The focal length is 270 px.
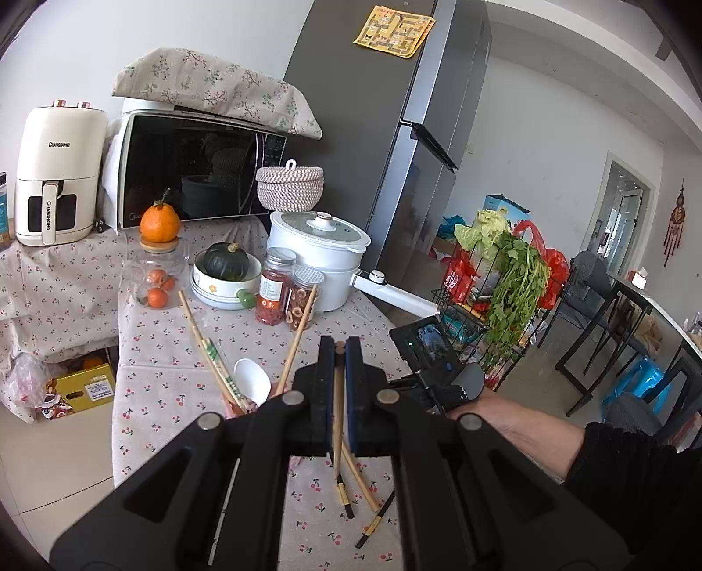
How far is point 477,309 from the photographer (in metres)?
0.593

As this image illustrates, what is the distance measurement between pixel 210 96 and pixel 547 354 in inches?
85.59

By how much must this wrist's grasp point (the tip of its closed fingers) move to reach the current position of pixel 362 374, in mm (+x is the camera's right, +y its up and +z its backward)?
(9, 0, 37)

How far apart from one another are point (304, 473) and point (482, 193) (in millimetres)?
2946

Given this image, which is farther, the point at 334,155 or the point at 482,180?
the point at 482,180

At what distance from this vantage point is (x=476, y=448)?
0.053 meters

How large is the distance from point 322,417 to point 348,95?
0.915 m

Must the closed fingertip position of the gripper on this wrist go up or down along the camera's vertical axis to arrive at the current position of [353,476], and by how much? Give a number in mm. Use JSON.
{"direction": "down", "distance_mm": 222}

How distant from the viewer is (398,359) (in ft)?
1.762

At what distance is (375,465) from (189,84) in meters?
0.724

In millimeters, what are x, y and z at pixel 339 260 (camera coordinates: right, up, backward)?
(1, 32, -542)

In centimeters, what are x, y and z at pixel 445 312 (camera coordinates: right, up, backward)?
(28.3, -9.7, -67.3)

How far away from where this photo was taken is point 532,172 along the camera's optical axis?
7.015 feet

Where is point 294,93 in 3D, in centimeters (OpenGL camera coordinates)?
(-11.9, 49.1, -59.9)

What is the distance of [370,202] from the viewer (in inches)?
31.12

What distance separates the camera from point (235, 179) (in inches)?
24.83

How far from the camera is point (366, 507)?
0.236m

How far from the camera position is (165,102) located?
36.4cm

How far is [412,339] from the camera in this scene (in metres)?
0.283

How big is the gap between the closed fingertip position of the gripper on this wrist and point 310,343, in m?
0.394

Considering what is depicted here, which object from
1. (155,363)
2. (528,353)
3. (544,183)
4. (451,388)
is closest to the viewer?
(451,388)

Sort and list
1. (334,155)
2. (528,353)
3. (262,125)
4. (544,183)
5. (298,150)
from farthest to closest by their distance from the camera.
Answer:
(544,183)
(528,353)
(298,150)
(334,155)
(262,125)

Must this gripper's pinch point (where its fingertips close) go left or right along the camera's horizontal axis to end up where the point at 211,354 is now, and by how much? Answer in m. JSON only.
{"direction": "left", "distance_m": 0.120}

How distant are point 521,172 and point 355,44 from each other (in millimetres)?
2434

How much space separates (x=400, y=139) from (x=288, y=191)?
1.233 feet

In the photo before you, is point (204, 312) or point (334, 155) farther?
point (334, 155)

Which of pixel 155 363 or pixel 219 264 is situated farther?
pixel 219 264
